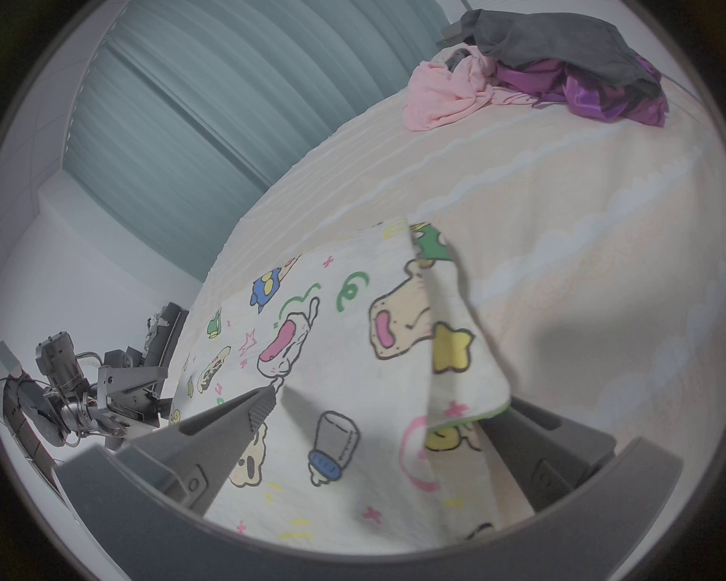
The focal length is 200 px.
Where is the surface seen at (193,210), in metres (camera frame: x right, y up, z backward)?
(-1.468, 0.700, -1.291)

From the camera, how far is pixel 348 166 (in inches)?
12.45

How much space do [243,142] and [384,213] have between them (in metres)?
1.53

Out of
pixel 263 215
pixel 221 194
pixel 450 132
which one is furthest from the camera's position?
pixel 221 194

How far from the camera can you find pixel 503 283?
0.08 meters

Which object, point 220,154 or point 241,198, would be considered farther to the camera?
point 241,198

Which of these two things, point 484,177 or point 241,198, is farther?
point 241,198

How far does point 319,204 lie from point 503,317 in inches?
11.22

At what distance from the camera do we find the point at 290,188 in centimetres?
55.7

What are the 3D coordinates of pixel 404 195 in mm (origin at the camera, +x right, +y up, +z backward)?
(37, 85, -163)

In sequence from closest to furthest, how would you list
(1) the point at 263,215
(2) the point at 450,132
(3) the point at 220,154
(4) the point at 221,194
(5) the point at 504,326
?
(5) the point at 504,326 < (2) the point at 450,132 < (1) the point at 263,215 < (3) the point at 220,154 < (4) the point at 221,194

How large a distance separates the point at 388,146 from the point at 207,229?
1912 millimetres

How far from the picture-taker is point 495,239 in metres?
0.09

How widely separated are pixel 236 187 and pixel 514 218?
68.02 inches

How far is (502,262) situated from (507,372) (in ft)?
0.18

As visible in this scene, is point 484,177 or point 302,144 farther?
point 302,144

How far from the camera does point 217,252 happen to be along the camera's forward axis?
5.450ft

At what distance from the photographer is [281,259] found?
25.7cm

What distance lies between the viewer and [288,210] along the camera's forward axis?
1.300ft

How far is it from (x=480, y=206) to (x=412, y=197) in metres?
0.06

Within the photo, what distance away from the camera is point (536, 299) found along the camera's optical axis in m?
0.07

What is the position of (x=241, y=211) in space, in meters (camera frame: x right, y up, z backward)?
(-0.999, 0.661, -1.393)

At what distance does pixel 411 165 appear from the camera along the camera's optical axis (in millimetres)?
185
